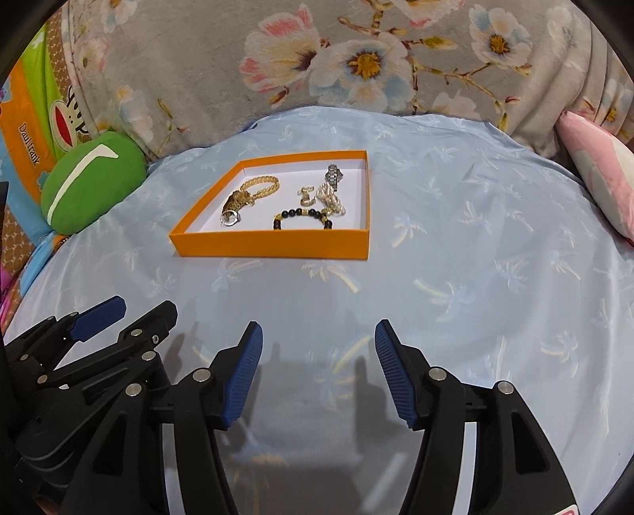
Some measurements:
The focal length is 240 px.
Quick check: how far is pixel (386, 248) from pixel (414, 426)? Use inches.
approx. 6.9 inches
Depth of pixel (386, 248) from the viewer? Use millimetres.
approx. 220 millimetres
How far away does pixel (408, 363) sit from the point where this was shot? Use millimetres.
approx. 83 millimetres
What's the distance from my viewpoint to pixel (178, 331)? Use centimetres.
approx. 17.4 centimetres
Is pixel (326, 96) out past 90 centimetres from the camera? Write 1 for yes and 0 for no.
0
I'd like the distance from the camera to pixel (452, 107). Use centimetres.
approx. 40.8 centimetres
